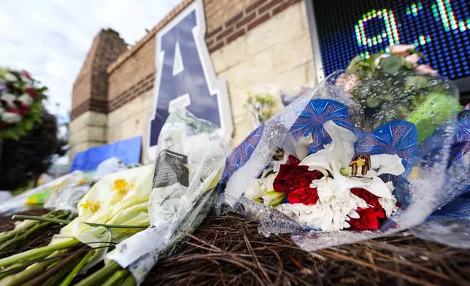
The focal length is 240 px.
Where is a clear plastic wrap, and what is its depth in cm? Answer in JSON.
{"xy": [368, 134], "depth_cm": 42.2}
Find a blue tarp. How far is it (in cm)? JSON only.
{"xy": [107, 152], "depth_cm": 215.5}
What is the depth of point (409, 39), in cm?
83.6
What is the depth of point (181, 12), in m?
1.798
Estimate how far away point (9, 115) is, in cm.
160.3
